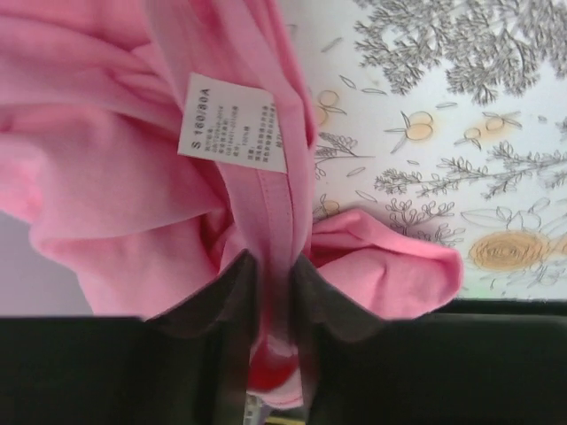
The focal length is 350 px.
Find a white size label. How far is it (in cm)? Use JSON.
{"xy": [232, 120], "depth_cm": 12.4}
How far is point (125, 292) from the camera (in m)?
0.17
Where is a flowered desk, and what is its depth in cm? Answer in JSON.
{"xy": [461, 116], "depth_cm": 14.8}
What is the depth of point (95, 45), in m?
0.14
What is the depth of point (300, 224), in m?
0.13
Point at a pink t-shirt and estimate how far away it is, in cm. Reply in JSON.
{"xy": [116, 177], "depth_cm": 14.3}
